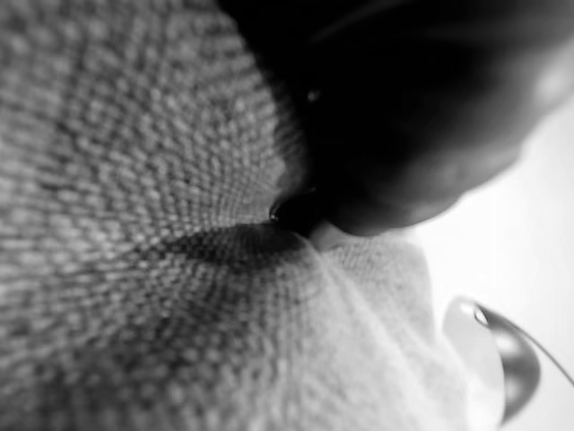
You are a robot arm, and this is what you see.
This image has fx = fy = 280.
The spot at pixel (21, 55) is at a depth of 4.7 cm.
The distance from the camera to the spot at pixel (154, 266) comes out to 7.0 cm.
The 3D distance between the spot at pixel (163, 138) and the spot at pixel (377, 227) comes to 5.9 cm.
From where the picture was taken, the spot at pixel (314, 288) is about 7.8 cm away.
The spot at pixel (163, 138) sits 6.6 cm from the camera.
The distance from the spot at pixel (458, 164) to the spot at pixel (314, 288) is 4.6 cm.
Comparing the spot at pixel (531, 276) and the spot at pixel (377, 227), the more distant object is the spot at pixel (531, 276).
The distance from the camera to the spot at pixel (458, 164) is 6.3 cm.
